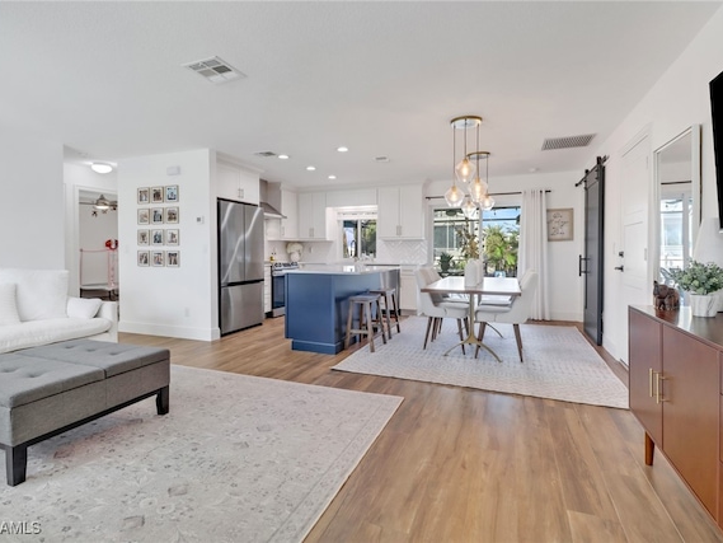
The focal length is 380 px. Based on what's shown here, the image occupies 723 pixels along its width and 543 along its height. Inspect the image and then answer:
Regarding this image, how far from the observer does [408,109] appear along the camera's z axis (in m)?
3.46

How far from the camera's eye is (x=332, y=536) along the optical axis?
1.48 metres

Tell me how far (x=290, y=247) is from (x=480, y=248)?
3.77m

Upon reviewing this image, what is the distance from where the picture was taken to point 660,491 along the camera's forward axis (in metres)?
1.76

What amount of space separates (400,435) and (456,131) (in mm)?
3171

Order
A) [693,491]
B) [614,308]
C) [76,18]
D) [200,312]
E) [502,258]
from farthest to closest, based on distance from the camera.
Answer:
[502,258] > [200,312] > [614,308] > [76,18] > [693,491]

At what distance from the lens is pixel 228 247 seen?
522cm

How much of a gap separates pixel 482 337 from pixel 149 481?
3436mm

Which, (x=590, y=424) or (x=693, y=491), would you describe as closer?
(x=693, y=491)

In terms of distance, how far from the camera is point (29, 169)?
436 cm

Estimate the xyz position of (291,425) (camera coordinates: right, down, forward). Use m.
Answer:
(-0.45, 1.00, 2.44)

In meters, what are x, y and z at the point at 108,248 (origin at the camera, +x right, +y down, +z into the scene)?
(-5.62, -0.51, 8.32)

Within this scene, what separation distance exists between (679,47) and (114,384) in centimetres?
409

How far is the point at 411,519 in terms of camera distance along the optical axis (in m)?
1.57

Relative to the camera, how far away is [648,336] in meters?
1.87

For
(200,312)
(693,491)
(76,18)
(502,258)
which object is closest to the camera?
(693,491)

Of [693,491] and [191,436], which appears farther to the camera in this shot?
[191,436]

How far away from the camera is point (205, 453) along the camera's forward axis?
6.86ft

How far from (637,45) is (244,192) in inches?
189

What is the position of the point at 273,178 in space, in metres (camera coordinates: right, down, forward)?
(-1.59, -1.68, 6.82)

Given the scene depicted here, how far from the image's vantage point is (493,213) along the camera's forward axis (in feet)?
22.4

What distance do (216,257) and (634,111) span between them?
4865 mm

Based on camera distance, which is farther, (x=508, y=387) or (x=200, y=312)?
(x=200, y=312)
